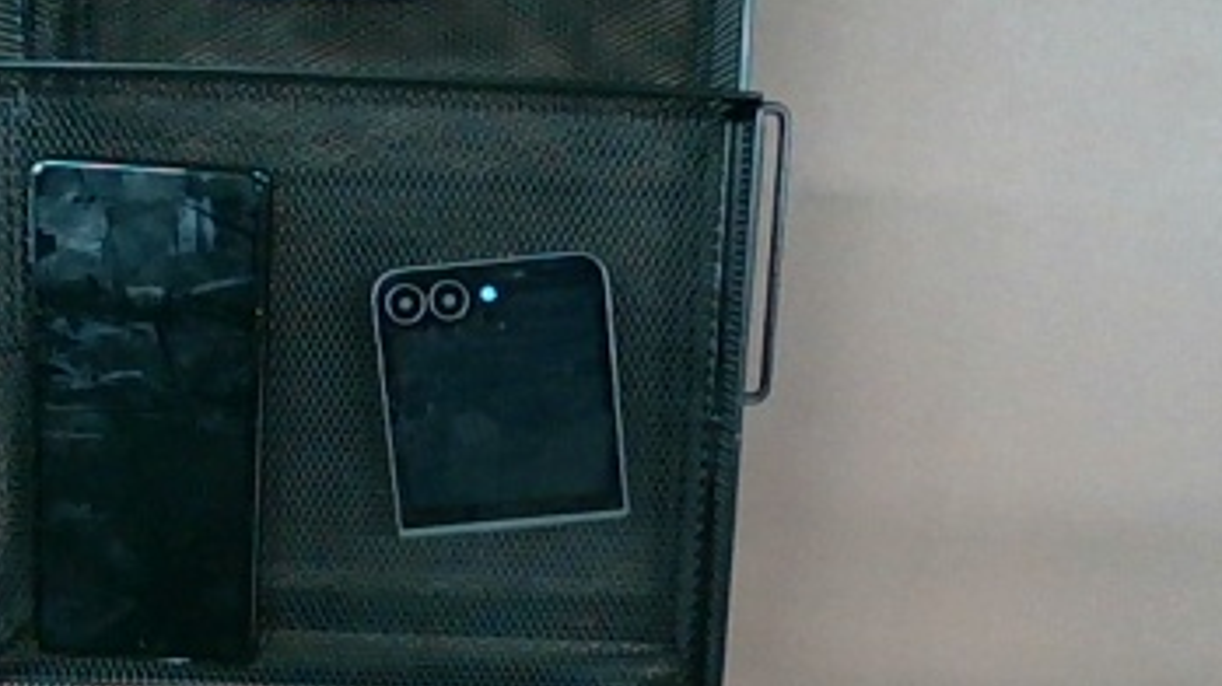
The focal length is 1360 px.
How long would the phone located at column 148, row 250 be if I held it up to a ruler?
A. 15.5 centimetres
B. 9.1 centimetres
A

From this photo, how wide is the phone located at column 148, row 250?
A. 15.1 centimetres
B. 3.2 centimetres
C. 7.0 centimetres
C

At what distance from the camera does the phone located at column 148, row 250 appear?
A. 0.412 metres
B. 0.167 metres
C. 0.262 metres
A

